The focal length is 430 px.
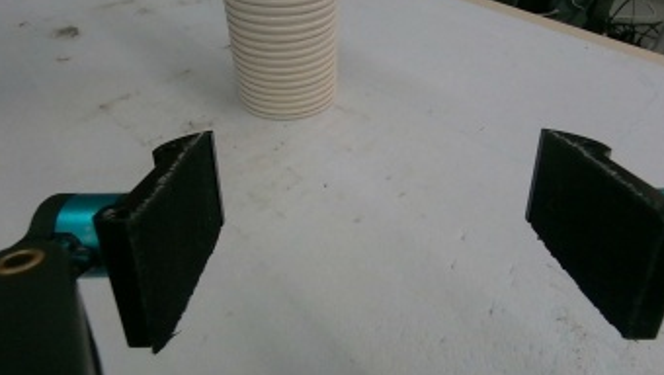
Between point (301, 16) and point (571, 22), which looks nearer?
point (301, 16)

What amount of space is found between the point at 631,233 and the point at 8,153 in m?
0.324

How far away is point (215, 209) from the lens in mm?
114

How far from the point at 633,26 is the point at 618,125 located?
1.822 m

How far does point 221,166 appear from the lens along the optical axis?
0.260 meters

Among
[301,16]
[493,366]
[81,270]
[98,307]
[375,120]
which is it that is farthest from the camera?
[375,120]

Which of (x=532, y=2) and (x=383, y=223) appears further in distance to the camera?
(x=532, y=2)

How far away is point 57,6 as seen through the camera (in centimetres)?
43.4

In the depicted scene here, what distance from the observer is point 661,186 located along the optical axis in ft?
0.810

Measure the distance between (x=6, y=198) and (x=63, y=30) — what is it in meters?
0.226

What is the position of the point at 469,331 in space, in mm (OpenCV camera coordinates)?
(60, 62, 184)

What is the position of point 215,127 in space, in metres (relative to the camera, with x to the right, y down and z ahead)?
(-0.078, -0.040, 0.288)

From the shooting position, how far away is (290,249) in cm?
21.6

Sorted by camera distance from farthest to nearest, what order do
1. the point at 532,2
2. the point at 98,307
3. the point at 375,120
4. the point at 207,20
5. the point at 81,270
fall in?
the point at 532,2
the point at 207,20
the point at 375,120
the point at 98,307
the point at 81,270

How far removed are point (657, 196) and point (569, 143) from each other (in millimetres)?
24

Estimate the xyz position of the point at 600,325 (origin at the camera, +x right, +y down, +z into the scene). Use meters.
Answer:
(0.119, 0.061, 0.185)

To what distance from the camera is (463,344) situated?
180 millimetres

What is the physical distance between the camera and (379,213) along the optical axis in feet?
0.762

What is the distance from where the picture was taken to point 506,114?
0.299m

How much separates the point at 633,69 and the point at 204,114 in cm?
34.8

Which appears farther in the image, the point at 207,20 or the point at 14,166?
the point at 207,20

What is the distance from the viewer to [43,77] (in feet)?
1.101

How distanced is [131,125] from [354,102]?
0.155 meters
